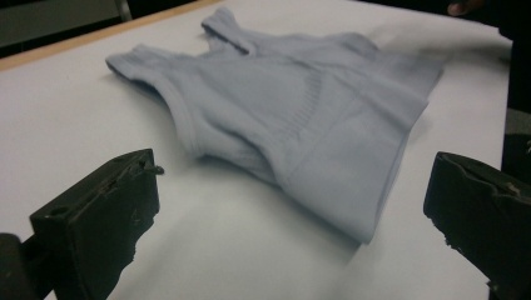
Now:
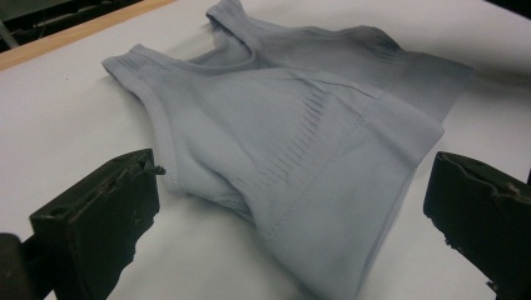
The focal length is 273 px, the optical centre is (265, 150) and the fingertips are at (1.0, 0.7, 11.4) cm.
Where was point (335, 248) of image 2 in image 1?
[349, 191]
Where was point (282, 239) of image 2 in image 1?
[301, 182]
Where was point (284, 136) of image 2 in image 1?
[290, 105]
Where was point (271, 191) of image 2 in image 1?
[285, 146]
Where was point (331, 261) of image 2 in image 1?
[347, 201]
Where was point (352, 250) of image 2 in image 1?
[364, 194]
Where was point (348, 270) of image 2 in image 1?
[363, 209]
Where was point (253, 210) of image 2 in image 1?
[271, 160]
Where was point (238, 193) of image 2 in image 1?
[254, 149]
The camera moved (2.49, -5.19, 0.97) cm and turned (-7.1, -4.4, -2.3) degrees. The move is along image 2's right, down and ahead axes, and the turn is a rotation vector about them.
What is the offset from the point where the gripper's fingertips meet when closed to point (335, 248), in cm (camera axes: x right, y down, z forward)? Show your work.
Match in image 1: (349, 191)
Lens distortion: small
Corrected for the turn = (349, 191) rotated by (7.1, 4.4, 2.3) degrees = (370, 161)
Parallax in y = 161 − 248 = -87 px
Pixels from centre = 161 − 150 = 11 px
Depth = (focal length × move down − pixels from centre × move ahead) / parallax = (273 × (-5.19) − 11 × 0.97) / (-87) = (-1416.87 − 10.67) / (-87) = -1427.54 / (-87) = 16.4 cm
Right of the camera = (x − centre x) × depth / focal length = (335 − 265) × 16.4 / 273 = 4.2 cm
Down from the camera = (y − centre y) × depth / focal length = (248 − 150) × 16.4 / 273 = 5.9 cm
From the fingertips = (right, down, depth) − fingertips = (4.2, 5.9, 16.4) − (1.0, 0.7, 11.4) = (3.2, 5.2, 5.0) cm
Between the fingers? no
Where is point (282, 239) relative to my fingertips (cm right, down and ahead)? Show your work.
Match in image 1: (301, 182)
Lens distortion: small
Corrected for the turn = (301, 182) rotated by (7.1, 4.4, 2.3) degrees = (322, 150)
Parallax in y = 150 − 239 = -89 px
Pixels from centre = 150 − 150 = 0 px
Depth = (focal length × move down − pixels from centre × move ahead) / parallax = (273 × (-5.19) − 0 × 0.97) / (-89) = (-1416.87 − 0) / (-89) = -1416.87 / (-89) = 15.9 cm
Right of the camera = (x − centre x) × depth / focal length = (282 − 265) × 15.9 / 273 = 1.0 cm
Down from the camera = (y − centre y) × depth / focal length = (239 − 150) × 15.9 / 273 = 5.2 cm
From the fingertips = (right, down, depth) − fingertips = (1.0, 5.2, 15.9) − (1.0, 0.7, 11.4) = (0.0, 4.5, 4.5) cm
Between the fingers? no
